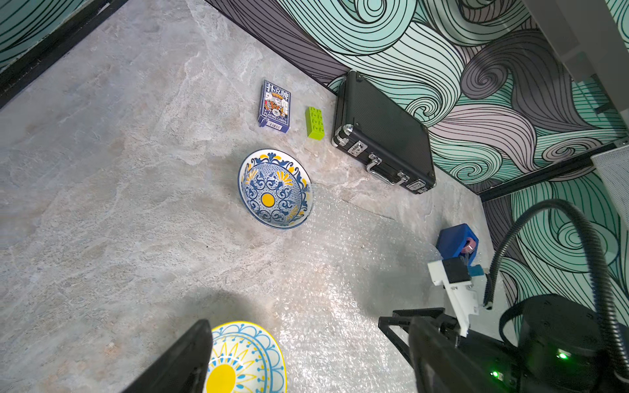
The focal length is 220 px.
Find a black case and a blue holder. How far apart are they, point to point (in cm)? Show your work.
Black case: at (378, 134), depth: about 49.0 cm
Blue holder: at (453, 236), depth: about 55.6 cm
Offset in the image plane: about 30.6 cm
Depth offset = 55.6 - 49.0 = 6.6 cm
Total distance = sqrt(offset in the image plane^2 + depth offset^2) = sqrt(30.6^2 + 6.6^2) = 31.3 cm
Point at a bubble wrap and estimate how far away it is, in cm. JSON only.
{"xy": [357, 274], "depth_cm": 40.3}
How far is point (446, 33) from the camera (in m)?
0.481
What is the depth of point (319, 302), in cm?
34.9
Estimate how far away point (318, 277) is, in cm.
36.3
